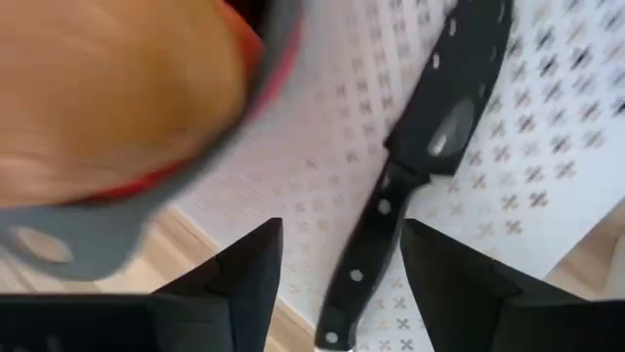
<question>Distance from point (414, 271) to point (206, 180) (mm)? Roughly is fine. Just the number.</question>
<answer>138</answer>
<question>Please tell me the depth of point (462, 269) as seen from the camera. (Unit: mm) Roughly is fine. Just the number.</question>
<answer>69</answer>
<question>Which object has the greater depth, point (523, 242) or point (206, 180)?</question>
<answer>point (206, 180)</answer>
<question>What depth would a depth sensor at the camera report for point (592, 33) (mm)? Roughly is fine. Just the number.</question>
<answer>127</answer>
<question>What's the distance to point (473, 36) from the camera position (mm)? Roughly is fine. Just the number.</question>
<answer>133</answer>
